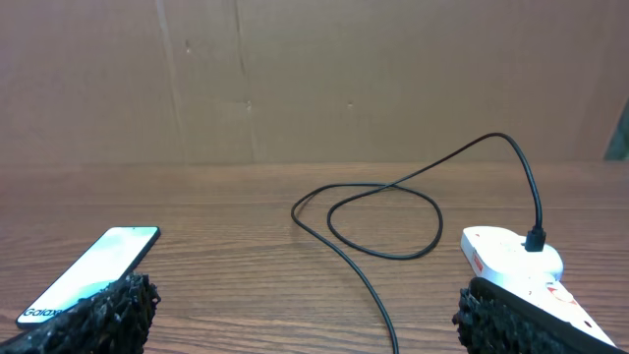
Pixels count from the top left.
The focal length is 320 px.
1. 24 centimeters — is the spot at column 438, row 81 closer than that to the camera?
no
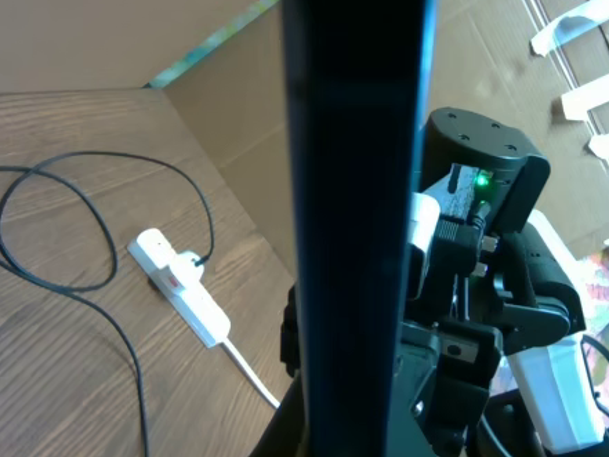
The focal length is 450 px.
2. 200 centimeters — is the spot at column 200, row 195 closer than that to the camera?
yes
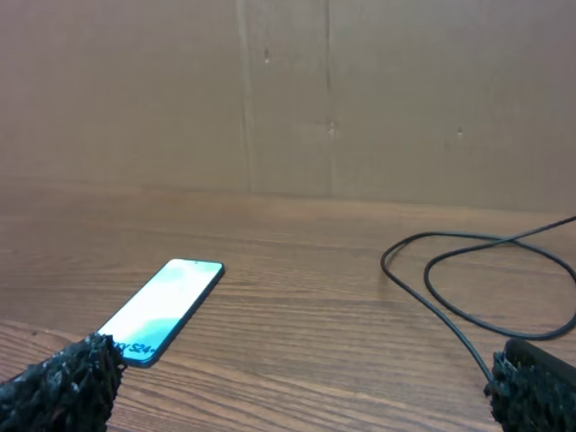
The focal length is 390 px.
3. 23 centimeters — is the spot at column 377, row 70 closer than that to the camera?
no
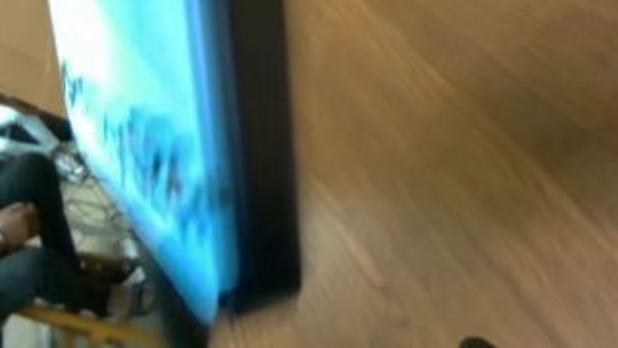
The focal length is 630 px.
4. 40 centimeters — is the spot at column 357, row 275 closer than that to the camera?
no
